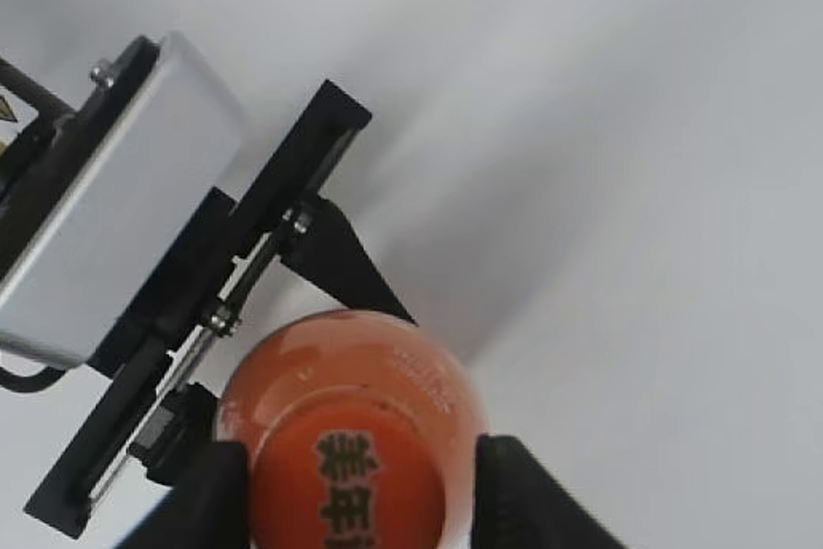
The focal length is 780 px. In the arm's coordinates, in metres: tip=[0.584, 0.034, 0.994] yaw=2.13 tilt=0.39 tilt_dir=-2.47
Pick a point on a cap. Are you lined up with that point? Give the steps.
Cap: at (354, 509)
Where the gripper would land: (364, 500)
Gap right in the picture ≈ -0.002 m
Gap up in the picture ≈ 0.001 m
Picture right, in the arm's axes = (cos(yaw), sin(yaw)) = (cos(2.13), sin(2.13)) = (-0.531, 0.848)
Picture up, in the arm's axes = (-sin(yaw), cos(yaw)) = (-0.848, -0.531)
Move = gap right × picture right + gap up × picture up = -0.002 × (-0.531, 0.848) + 0.001 × (-0.848, -0.531) = (0.000, -0.002) m
Target = tip + move = (0.584, 0.034) + (0.000, -0.002) = (0.584, 0.032) m
Distance to move = √(0.000² + (-0.002)²) = 0.002 m
Lined up (within 0.02 m)? 0.002 < 0.02, so yes
